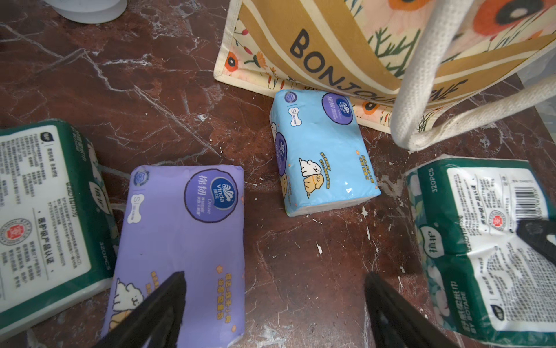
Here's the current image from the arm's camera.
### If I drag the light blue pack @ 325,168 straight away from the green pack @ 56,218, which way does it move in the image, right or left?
right

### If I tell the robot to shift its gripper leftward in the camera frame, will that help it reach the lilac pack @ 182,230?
yes

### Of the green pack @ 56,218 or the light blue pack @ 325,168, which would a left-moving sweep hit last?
the green pack

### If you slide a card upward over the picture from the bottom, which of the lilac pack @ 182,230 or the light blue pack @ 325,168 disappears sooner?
the lilac pack

